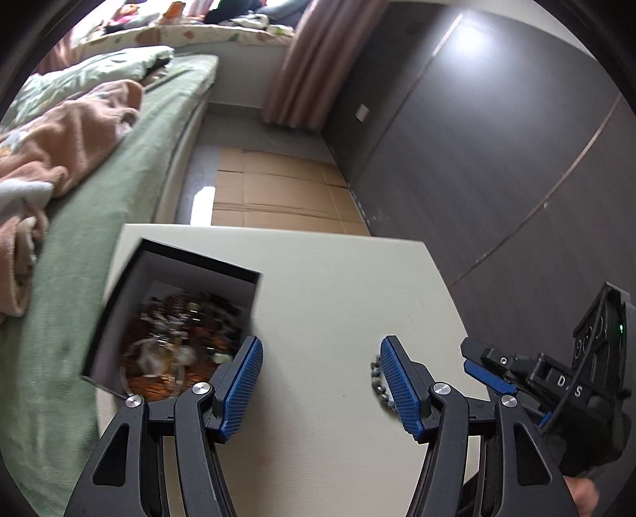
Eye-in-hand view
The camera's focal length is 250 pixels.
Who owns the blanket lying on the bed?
The photo can't tell me who owns the blanket.

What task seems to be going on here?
Probably moving a beaded bracelet into or out of a box.

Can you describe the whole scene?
A pale table stands in a bedroom, with an open dark box of mixed small items and a beaded loop on top. A bed with a green sheet and a pinkish blanket is on the left, and dark panels line the right side. Black gripper fingers with blue pads reach in from the bottom, and flattened cardboard lies on the floor beyond the table.

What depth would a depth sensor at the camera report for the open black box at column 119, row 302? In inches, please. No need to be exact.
5 in.

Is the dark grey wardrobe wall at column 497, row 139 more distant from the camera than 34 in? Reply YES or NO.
NO.

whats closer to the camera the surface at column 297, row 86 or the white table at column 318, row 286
The white table at column 318, row 286.

